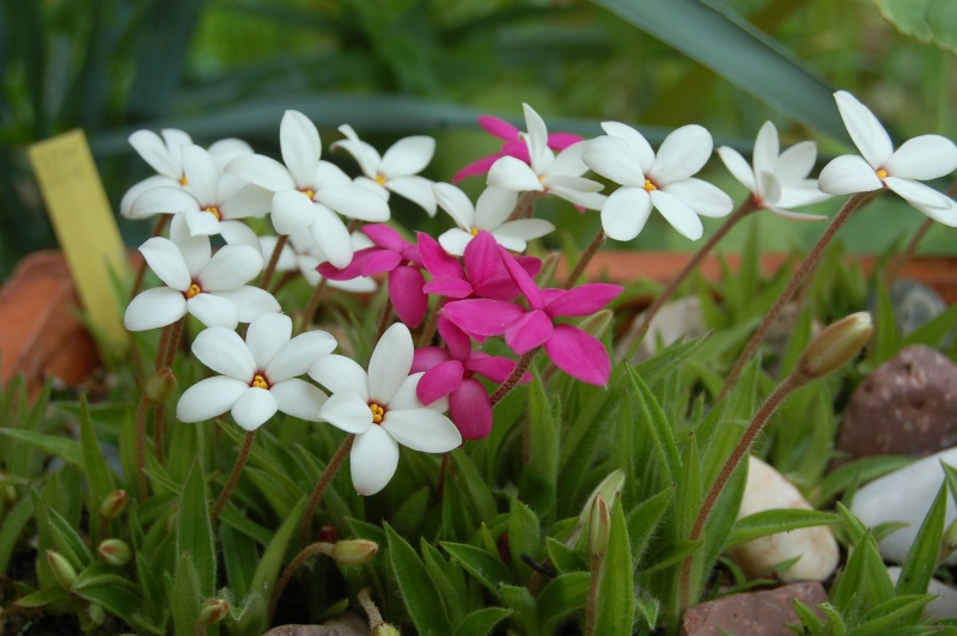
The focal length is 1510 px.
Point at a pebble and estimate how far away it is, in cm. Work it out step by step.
Position in the image: (784, 542)
Edges: (749, 458), (811, 580)
Apparent span = sqrt((811 - 749)**2 + (580 - 458)**2) = 137 px
Actual span ~ 3.2 cm
Depth = focal length * actual span / apparent span = 1510 * 3.2 / 137 = 35.3 cm
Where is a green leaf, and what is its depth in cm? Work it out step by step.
Position in the image: (196, 530)
Edges: (193, 462), (205, 595)
Apparent span = sqrt((205 - 193)**2 + (595 - 462)**2) = 134 px
Actual span ~ 2.7 cm
Depth = focal length * actual span / apparent span = 1510 * 2.7 / 134 = 30.4 cm
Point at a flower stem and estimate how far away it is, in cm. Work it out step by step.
Position in the image: (729, 471)
Edges: (681, 605), (793, 373)
Apparent span = sqrt((793 - 681)**2 + (605 - 373)**2) = 258 px
Actual span ~ 4.9 cm
Depth = focal length * actual span / apparent span = 1510 * 4.9 / 258 = 28.7 cm
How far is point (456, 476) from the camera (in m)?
0.317
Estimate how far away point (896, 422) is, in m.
0.388
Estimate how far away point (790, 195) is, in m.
0.332
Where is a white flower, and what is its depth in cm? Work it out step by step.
Position in the image: (382, 409)
Edges: (372, 352), (395, 471)
Apparent span = sqrt((395 - 372)**2 + (471 - 352)**2) = 121 px
Actual span ~ 2.2 cm
Depth = focal length * actual span / apparent span = 1510 * 2.2 / 121 = 27.5 cm
